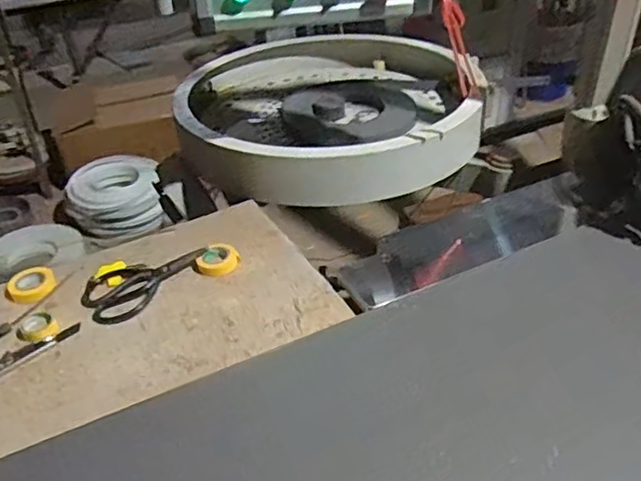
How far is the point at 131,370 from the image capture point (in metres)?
0.817

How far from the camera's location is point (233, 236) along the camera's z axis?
104.6 centimetres

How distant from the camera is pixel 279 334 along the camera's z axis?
84.8 cm

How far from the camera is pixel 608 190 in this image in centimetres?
112.1

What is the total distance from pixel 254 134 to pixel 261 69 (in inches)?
13.34

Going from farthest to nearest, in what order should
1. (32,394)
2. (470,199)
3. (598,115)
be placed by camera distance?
(470,199) → (598,115) → (32,394)

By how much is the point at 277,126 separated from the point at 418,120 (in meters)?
0.296

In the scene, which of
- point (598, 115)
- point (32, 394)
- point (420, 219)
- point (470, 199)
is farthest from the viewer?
point (420, 219)

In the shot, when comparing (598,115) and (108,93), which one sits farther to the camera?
(108,93)

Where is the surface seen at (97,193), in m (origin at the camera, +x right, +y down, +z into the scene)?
(-0.869, -0.184, 2.426)

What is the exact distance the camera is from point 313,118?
1308mm

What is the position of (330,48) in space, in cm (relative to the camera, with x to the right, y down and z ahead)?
(2.4, -47.8, 155.6)

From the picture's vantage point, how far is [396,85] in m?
1.352

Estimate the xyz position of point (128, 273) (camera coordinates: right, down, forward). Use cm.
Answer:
(-29.4, 5.0, 95.1)

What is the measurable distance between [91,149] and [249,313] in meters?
2.084

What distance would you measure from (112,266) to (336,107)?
61.3 centimetres

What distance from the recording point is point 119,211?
2.482m

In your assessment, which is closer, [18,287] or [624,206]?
[18,287]

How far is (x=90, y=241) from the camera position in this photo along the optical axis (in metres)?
2.447

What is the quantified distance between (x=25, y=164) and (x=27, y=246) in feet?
1.545

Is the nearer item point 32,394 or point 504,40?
point 32,394

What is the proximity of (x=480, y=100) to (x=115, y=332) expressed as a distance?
0.774 meters

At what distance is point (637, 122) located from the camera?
0.941 metres
